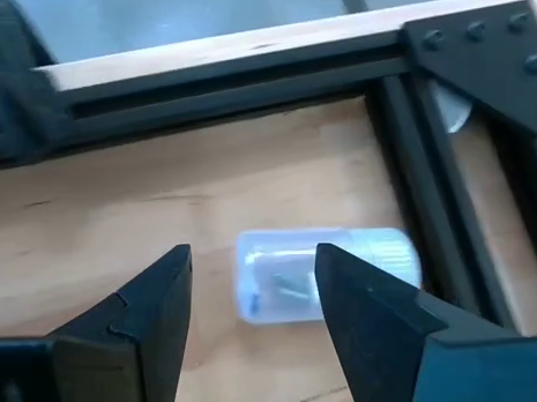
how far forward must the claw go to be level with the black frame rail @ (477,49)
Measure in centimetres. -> 7.5 centimetres
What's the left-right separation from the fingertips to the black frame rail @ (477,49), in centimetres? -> Right: 9.7 centimetres
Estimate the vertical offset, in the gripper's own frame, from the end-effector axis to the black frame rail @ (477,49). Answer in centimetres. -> Up: 5.8 centimetres
